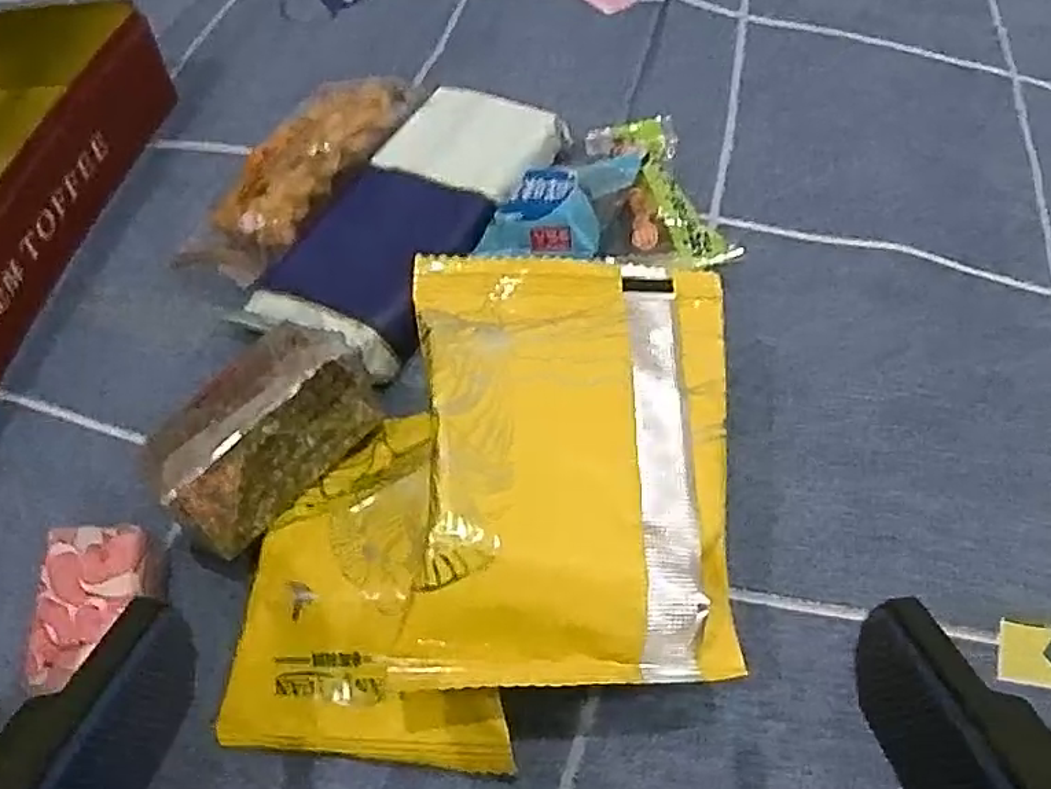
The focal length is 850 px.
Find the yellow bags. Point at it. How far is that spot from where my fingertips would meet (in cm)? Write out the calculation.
Where the fingertips would meet: at (532, 603), depth ≈ 12.9 cm
Yellow bags: at (572, 477), depth ≈ 16.9 cm
Ahead = object depth - fingertip depth = 16.9 - 12.9 = 4.0 cm
Right of the fingertips ≈ 0.8 cm
Down from the fingertips ≈ -1.5 cm
Distance = sqrt(ahead^2 + right^2 + down^2) = sqrt(4.0^2 + 0.8^2 + (-1.5)^2) = 4.3 cm
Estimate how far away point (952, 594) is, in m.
0.197
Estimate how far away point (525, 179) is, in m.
0.255
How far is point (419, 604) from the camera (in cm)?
15.6
